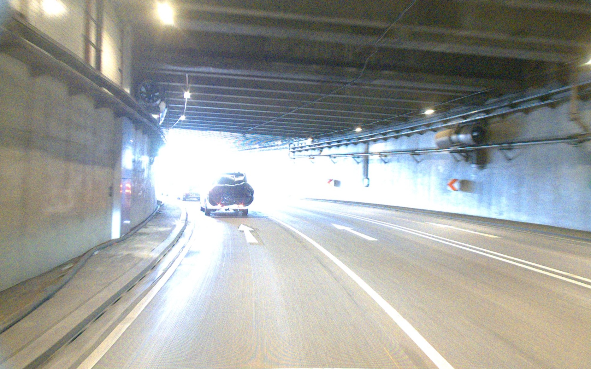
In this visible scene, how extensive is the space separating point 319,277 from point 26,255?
167 inches

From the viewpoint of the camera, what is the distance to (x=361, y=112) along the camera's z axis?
25770mm

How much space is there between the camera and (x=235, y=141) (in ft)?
162

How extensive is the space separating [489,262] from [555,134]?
925 centimetres

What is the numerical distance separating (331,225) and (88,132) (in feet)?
31.7

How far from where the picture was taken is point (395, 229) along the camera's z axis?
15.8 m

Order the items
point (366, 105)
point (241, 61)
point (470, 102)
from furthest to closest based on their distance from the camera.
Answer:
point (366, 105), point (470, 102), point (241, 61)

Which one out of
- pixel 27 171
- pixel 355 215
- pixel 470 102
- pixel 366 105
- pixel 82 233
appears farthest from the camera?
pixel 366 105

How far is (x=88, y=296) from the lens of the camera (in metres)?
6.42

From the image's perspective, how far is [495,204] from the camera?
2039cm

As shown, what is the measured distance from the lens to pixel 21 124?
21.8ft

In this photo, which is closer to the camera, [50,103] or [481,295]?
[481,295]

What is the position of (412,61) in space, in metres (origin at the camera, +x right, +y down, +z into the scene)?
(4.17, -4.18, 18.04)

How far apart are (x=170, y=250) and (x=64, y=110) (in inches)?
162

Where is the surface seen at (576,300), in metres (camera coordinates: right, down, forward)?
(3.67, 1.44, 6.61)

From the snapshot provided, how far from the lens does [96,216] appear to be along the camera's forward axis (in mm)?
10203

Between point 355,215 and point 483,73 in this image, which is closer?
point 483,73

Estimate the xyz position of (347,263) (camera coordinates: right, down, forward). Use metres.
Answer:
(0.96, 1.41, 9.47)

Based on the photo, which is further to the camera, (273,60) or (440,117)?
(440,117)

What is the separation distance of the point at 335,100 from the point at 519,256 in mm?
14028

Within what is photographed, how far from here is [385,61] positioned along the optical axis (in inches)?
703

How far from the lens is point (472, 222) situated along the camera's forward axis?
18278 mm

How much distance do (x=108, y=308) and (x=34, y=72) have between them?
3.31 metres
